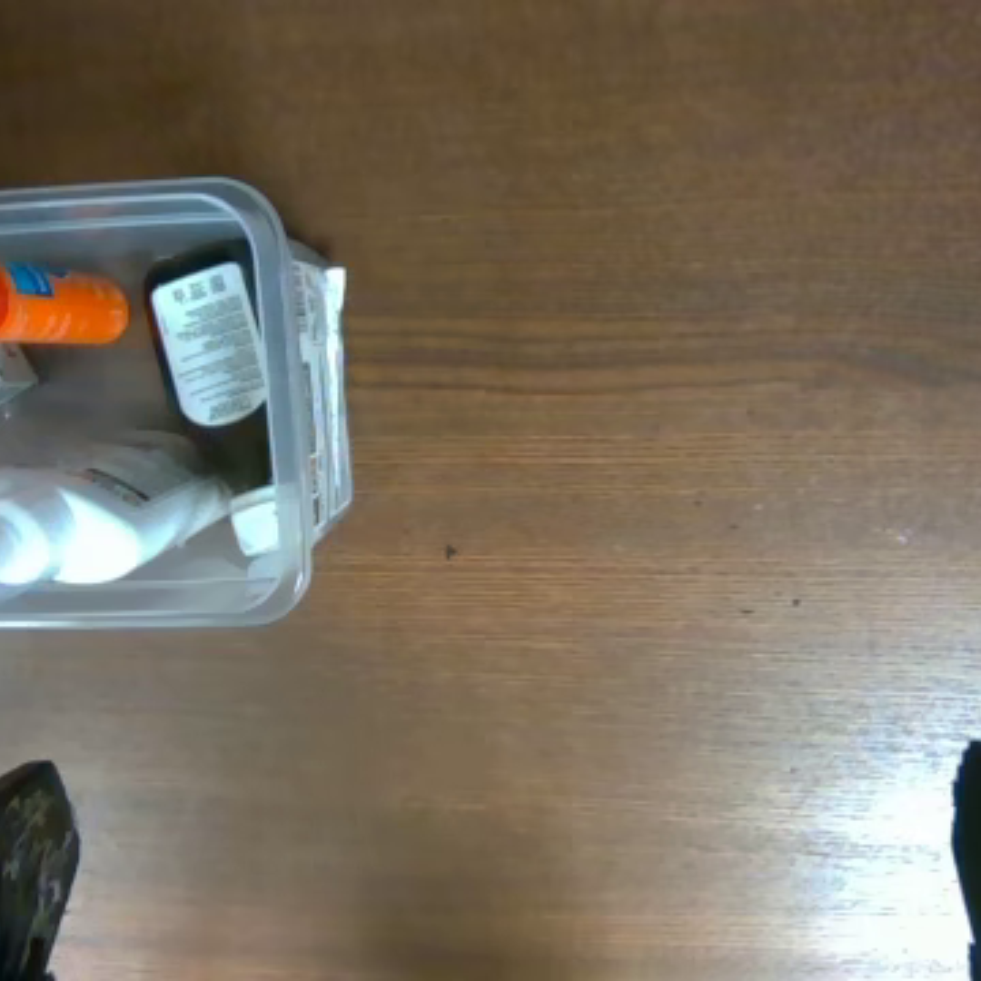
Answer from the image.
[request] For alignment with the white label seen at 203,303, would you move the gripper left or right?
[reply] My answer: left.
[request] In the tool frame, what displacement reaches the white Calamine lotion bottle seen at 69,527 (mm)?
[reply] It's 125 mm to the left, 51 mm down and 166 mm forward in the gripper's frame.
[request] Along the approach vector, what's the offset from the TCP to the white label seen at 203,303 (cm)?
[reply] Something like 24.1 cm.
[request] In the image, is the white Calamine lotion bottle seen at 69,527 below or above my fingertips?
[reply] The white Calamine lotion bottle seen at 69,527 appears above the fingertips in the image.
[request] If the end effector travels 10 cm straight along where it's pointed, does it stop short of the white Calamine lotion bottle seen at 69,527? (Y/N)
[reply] Y
